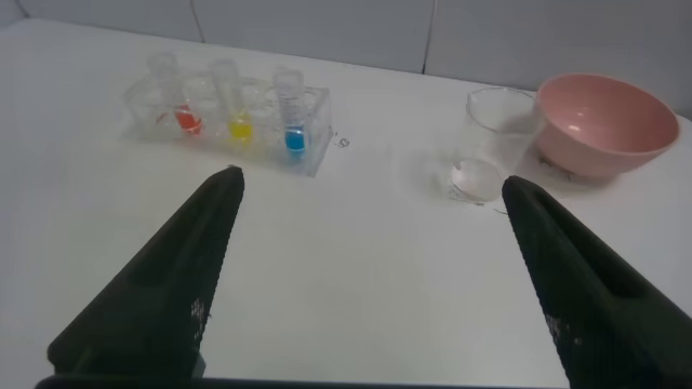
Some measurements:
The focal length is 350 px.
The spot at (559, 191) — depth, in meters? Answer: Its depth is about 0.416 m.
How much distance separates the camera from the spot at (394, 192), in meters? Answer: Somewhere near 0.416 m.
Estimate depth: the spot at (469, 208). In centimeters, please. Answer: 40.1 cm, roughly.
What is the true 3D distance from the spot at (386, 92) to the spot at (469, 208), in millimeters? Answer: Roughly 234 mm in a straight line.
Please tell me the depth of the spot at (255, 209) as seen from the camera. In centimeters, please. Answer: 40.1 cm or so.
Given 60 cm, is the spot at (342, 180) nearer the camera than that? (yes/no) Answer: yes
